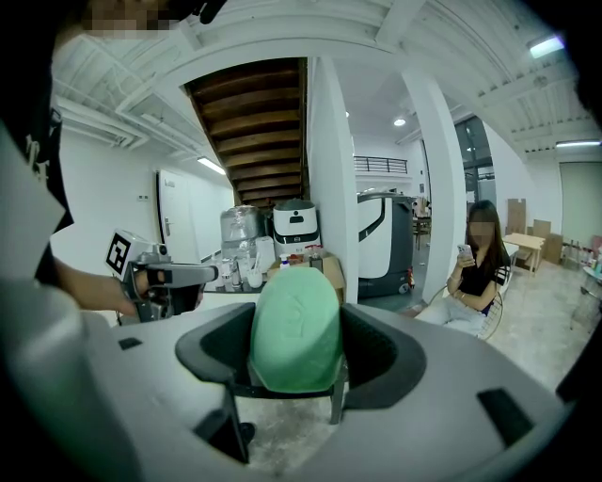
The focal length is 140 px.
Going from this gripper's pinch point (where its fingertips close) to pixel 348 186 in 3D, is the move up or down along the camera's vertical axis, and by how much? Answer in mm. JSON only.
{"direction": "up", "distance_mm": 406}

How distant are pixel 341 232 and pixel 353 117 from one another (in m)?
6.280

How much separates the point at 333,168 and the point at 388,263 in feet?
3.311

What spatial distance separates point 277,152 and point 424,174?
7.202 m

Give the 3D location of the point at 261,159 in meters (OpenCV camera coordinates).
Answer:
(-0.583, -1.155, 1.896)

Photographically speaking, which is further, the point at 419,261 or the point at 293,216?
the point at 419,261

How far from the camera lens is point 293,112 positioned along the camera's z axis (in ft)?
4.602

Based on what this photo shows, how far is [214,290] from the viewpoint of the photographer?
2.255 ft

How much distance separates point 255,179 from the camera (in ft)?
7.721

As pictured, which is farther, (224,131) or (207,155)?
(207,155)

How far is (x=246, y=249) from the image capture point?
1.698 metres

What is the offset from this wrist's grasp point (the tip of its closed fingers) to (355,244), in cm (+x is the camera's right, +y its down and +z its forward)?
(39.4, -0.7, 87.9)

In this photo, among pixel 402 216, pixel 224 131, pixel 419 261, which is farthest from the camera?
pixel 419 261

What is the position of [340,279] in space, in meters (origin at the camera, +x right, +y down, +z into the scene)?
(0.307, 0.322, 1.060)

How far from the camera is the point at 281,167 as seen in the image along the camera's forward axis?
7.031ft

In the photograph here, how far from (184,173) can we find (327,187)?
3167mm

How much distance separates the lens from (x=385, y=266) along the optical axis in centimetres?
124.8

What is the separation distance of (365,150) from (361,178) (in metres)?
1.424

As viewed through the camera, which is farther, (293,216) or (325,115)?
(293,216)

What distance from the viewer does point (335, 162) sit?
1013 mm

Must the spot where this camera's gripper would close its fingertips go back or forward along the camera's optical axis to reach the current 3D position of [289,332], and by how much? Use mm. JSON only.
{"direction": "back", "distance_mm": 19}

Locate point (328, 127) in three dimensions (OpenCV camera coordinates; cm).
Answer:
(23.3, -94.4, 102.3)

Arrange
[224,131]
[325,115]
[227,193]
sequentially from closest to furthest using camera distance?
[325,115]
[224,131]
[227,193]

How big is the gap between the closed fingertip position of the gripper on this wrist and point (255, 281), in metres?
0.661

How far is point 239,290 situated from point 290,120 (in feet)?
6.171

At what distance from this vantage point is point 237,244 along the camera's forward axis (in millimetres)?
1690

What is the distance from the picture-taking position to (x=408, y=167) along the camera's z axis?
5.686 m
